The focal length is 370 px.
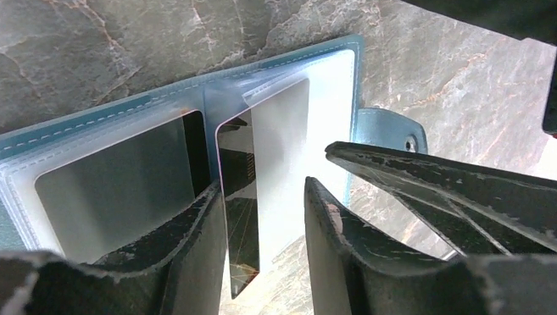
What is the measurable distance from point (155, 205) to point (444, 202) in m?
0.095

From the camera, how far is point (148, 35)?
0.109 metres

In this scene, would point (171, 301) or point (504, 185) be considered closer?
point (171, 301)

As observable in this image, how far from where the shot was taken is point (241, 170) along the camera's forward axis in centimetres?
14.1

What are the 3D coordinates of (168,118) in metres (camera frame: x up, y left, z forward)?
(0.013, 0.037, 0.120)

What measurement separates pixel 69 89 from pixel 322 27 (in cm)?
10.0

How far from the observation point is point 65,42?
0.316ft

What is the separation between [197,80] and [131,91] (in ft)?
0.076

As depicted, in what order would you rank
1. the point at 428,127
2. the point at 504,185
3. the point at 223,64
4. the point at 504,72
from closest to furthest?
the point at 504,185 → the point at 223,64 → the point at 428,127 → the point at 504,72

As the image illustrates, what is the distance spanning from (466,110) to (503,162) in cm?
16.7

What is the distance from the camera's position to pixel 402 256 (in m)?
0.074

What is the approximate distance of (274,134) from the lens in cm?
14.7

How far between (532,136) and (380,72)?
0.353 meters

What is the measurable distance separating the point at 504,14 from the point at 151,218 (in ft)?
0.498

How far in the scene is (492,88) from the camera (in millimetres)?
299

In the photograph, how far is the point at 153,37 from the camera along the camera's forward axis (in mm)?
111

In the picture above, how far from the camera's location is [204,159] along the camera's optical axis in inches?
5.35

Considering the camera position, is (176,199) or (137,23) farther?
(176,199)

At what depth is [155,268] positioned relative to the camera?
0.061 m

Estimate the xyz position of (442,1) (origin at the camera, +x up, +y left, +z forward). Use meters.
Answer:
(0.061, -0.063, 0.140)

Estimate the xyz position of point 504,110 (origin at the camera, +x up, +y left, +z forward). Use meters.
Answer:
(0.043, -0.206, 0.337)

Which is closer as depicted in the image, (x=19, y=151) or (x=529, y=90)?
(x=19, y=151)

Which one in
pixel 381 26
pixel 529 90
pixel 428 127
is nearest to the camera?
pixel 381 26
